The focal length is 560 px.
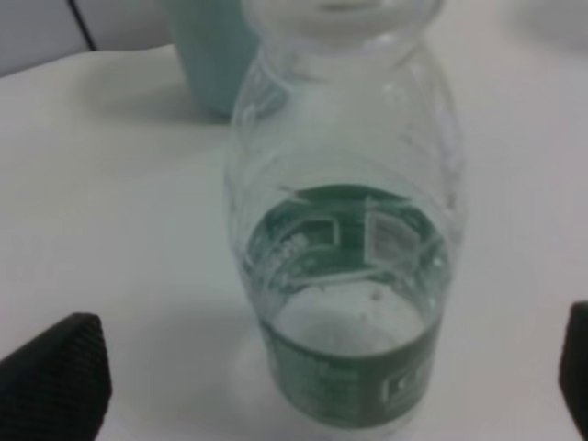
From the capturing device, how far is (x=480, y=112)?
30.2 centimetres

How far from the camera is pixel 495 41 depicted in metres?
0.359

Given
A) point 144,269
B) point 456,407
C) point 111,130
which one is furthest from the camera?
point 111,130

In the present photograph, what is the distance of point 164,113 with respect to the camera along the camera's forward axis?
0.308 meters

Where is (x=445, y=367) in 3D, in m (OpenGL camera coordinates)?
(0.049, -0.048, -0.189)

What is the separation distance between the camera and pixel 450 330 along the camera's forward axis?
199 millimetres

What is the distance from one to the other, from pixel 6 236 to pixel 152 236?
0.208ft

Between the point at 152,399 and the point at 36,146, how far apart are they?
168 mm

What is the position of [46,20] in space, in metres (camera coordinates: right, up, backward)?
(-0.177, 0.143, -0.394)

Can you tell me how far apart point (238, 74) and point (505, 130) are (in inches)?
5.91

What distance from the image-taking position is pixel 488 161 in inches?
10.59

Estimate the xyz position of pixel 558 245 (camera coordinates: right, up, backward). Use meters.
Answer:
(0.105, -0.009, -0.227)

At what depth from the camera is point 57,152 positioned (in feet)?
0.938

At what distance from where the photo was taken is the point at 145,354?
0.648 feet

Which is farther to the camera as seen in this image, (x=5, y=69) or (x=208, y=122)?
(x=5, y=69)

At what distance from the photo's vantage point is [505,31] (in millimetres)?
371

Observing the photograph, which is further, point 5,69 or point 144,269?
point 5,69

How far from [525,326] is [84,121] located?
0.242 m

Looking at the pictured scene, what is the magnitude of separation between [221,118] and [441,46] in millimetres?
152

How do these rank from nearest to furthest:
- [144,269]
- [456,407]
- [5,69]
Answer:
[456,407]
[144,269]
[5,69]

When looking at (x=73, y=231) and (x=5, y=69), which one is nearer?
(x=73, y=231)

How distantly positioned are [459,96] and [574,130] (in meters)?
0.063

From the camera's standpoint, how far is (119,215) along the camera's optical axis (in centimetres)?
24.8
